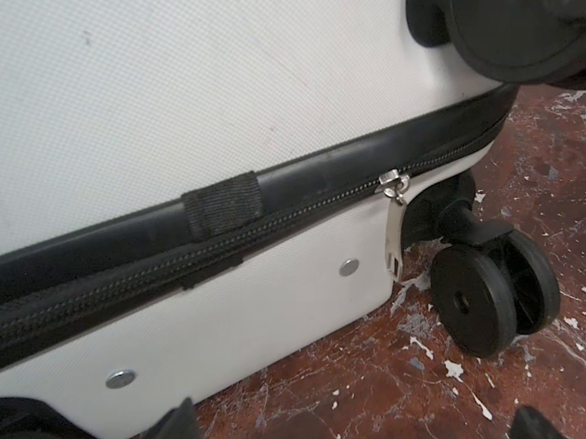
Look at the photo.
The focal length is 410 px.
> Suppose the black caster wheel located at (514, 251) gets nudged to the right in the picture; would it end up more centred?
No.
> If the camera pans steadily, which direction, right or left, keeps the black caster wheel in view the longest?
Right.
